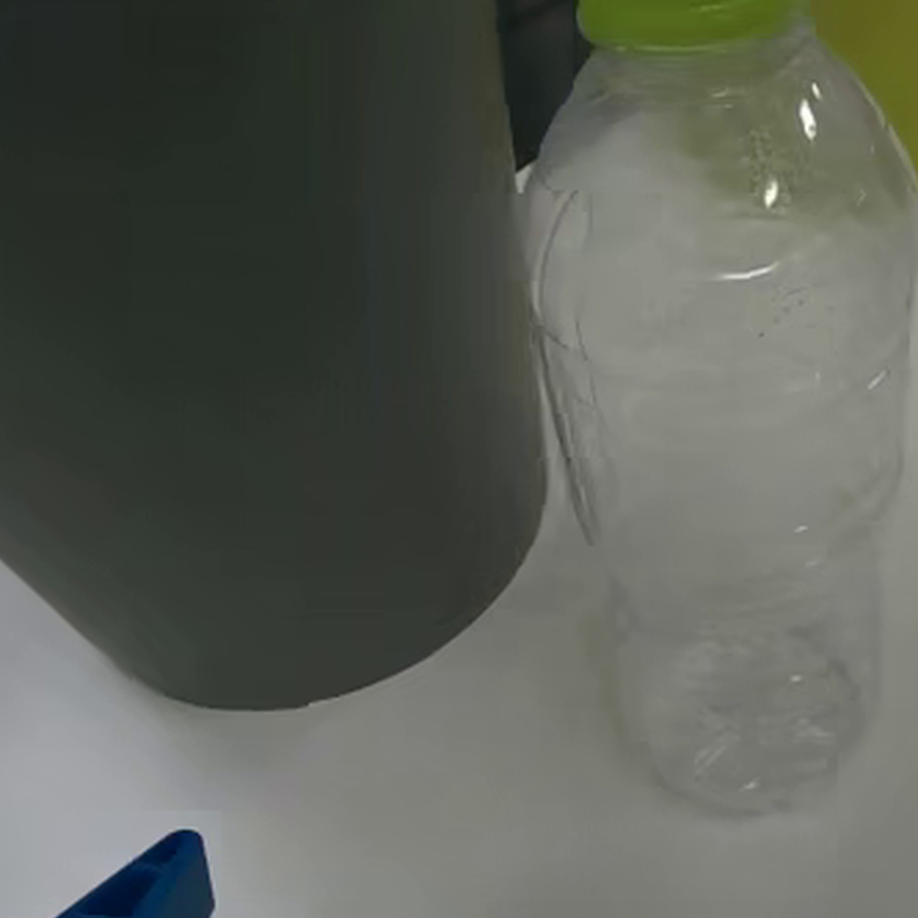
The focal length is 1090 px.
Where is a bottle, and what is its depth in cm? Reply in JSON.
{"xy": [729, 354], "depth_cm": 15.8}
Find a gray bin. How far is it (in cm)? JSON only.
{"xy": [232, 191], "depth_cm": 18.8}
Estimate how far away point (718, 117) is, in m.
0.14
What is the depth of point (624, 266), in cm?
15.4
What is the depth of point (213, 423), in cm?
22.2
